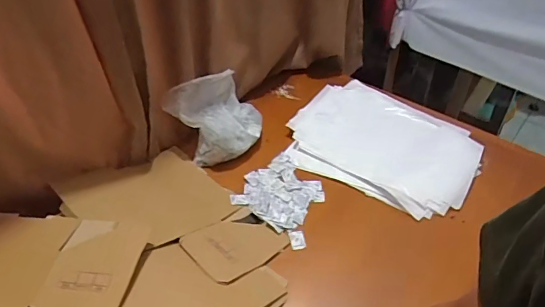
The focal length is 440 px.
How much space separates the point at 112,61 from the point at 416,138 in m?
0.721

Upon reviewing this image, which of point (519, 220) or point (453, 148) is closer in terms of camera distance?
point (519, 220)

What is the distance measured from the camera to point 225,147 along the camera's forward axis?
1.024 m

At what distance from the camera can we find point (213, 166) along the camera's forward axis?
1050mm

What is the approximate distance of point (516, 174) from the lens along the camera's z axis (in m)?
1.015

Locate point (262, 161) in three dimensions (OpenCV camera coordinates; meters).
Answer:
(-0.024, 0.019, 1.079)

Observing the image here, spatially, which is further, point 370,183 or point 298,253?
point 370,183

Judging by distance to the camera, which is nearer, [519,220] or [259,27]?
[519,220]

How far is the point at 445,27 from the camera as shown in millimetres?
1375

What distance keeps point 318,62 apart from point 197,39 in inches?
15.47

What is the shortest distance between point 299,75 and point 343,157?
37.9cm

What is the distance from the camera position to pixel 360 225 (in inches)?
36.84

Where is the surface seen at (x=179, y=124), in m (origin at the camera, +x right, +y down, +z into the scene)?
(-0.223, -0.069, 1.055)

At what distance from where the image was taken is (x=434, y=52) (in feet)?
4.576

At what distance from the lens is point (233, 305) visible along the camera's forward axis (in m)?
0.757

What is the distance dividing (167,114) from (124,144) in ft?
0.424

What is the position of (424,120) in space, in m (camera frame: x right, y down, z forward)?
(0.392, -0.086, 1.132)

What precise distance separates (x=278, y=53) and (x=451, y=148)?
23.27 inches

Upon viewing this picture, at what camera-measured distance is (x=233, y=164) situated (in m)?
1.055

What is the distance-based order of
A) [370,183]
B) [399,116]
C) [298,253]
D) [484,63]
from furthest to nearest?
[484,63]
[399,116]
[370,183]
[298,253]

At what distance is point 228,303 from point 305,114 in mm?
550

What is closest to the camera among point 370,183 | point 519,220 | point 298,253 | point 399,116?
point 519,220

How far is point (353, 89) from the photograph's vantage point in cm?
121.2
